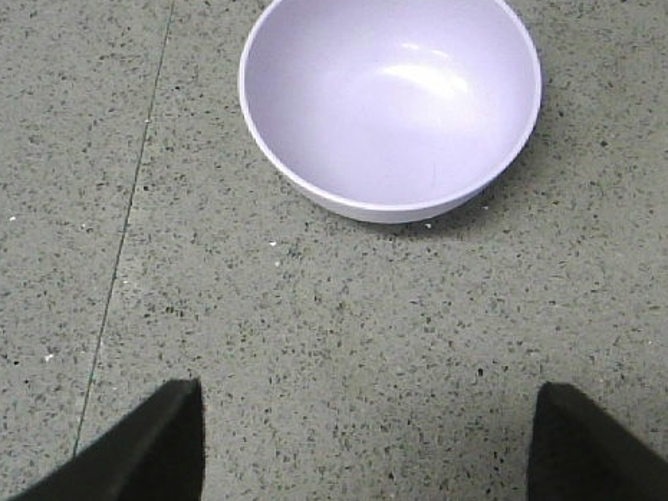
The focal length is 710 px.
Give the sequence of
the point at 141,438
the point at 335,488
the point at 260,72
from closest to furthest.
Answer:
the point at 141,438 → the point at 335,488 → the point at 260,72

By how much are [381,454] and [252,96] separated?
16.6 cm

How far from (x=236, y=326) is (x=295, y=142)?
0.296 feet

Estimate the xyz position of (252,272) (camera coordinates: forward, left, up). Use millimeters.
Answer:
(341, 39, -10)

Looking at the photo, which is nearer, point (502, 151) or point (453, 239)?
point (502, 151)

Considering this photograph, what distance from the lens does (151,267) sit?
345 mm

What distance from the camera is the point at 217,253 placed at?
1.135ft

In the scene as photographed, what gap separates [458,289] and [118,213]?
0.557 ft

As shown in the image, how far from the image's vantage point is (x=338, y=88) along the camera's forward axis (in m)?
0.361

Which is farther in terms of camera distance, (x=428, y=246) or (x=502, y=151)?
(x=428, y=246)

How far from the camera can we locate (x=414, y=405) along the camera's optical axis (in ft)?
1.028

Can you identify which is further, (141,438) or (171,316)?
(171,316)

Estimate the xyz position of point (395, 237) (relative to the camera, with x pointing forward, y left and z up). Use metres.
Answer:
(0.344, -0.030, 0.006)

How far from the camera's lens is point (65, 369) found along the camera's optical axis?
32.8 cm

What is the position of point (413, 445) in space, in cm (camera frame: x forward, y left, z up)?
(30.7, -3.4, -8.5)

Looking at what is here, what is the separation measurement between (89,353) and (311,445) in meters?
0.109

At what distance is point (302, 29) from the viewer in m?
0.344

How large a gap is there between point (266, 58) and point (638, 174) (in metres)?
0.192

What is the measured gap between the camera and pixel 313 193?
29.2cm

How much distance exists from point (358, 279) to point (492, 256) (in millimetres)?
65

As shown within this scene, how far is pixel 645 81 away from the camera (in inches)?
14.77

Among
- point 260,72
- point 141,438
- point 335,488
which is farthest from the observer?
point 260,72

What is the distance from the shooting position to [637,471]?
0.087 m
